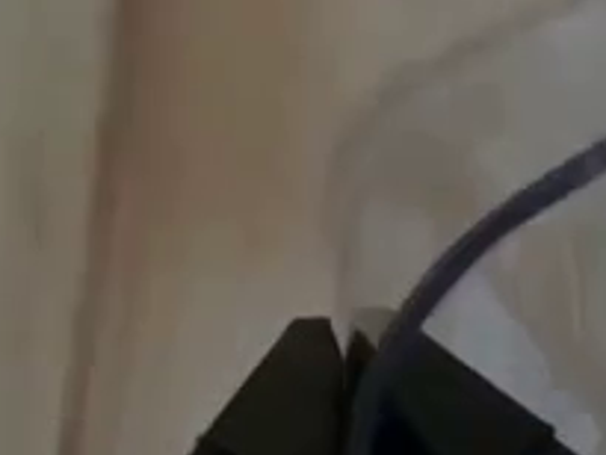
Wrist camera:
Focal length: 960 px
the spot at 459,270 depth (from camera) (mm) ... 201
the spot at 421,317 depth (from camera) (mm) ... 202
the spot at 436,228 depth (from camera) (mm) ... 198
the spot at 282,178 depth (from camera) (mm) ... 193
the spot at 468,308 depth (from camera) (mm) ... 203
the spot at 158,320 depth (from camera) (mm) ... 196
